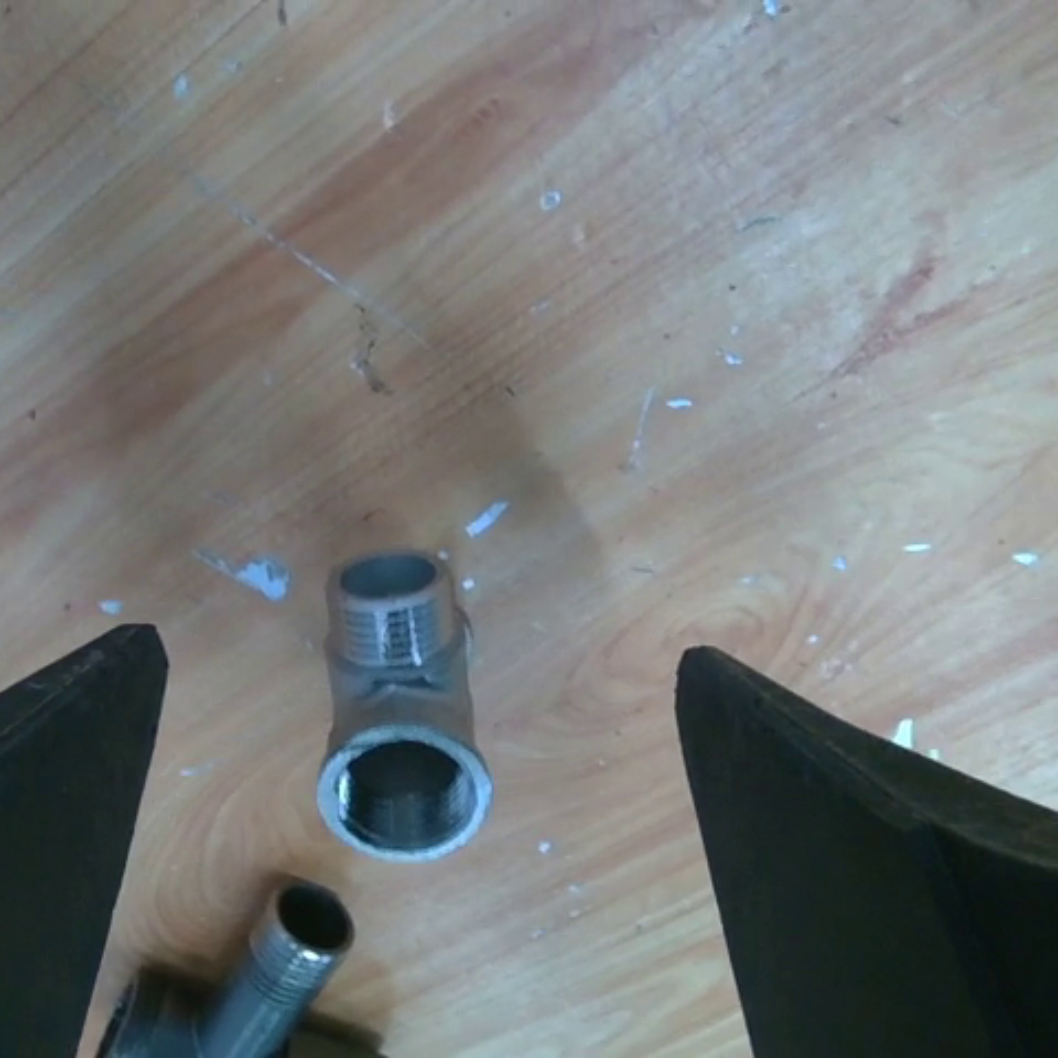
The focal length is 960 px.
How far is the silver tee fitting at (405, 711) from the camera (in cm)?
15.0
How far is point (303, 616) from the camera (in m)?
0.18
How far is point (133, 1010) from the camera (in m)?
0.20
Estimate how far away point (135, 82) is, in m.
0.14
